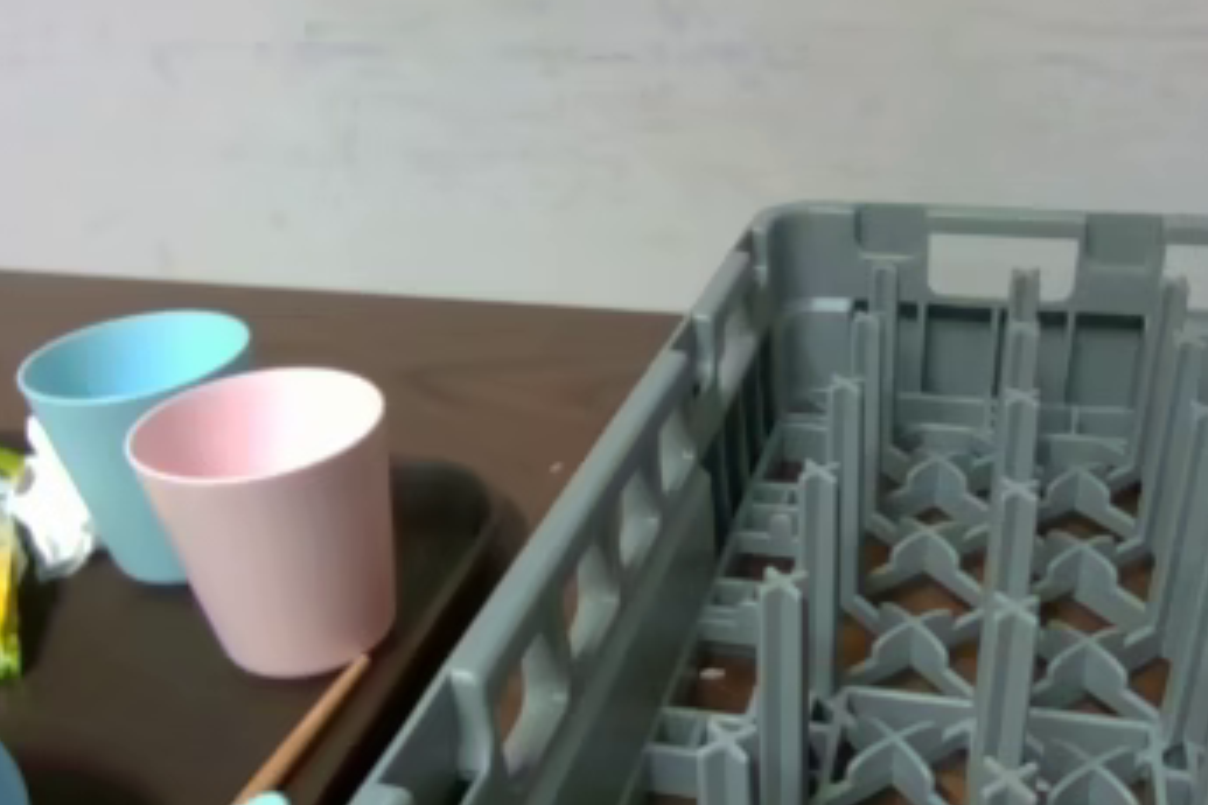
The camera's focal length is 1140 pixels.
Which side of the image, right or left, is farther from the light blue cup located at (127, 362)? right
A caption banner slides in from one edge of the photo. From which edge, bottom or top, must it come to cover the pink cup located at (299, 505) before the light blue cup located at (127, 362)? bottom
